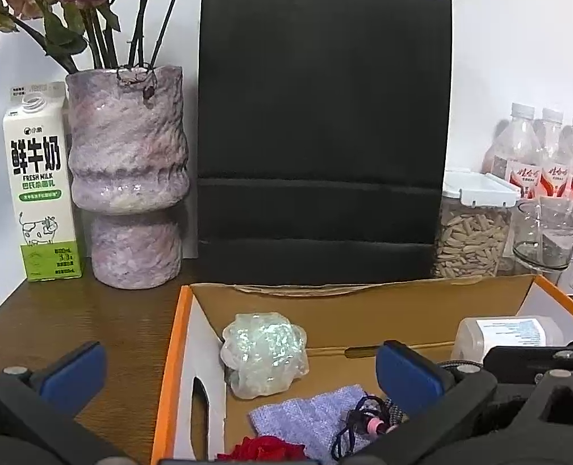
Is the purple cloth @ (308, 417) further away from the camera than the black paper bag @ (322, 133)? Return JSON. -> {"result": false}
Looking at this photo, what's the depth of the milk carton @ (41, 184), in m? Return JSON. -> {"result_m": 0.420}
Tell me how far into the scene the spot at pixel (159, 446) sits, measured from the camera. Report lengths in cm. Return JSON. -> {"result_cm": 17.3}
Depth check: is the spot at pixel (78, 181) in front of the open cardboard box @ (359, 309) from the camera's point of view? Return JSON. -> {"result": false}
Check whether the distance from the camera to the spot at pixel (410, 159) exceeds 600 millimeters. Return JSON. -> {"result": false}
